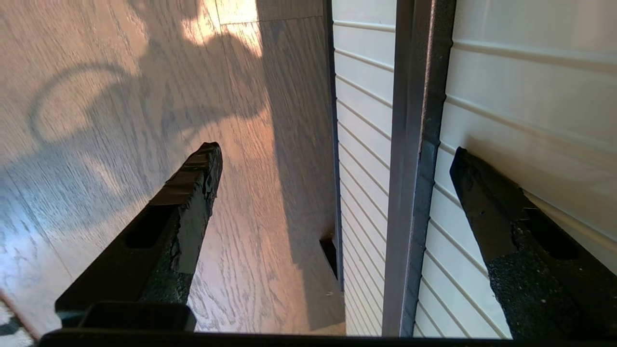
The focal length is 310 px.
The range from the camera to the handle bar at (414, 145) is 14.4 centimetres.
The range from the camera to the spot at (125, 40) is 31.6 centimetres.
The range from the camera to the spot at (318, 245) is 51.6 centimetres.
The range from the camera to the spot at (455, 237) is 14.5 centimetres.
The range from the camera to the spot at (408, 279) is 18.5 centimetres.
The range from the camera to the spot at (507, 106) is 10.3 centimetres.
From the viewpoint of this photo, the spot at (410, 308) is 19.9 centimetres away.
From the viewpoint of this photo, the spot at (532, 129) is 9.6 centimetres away.
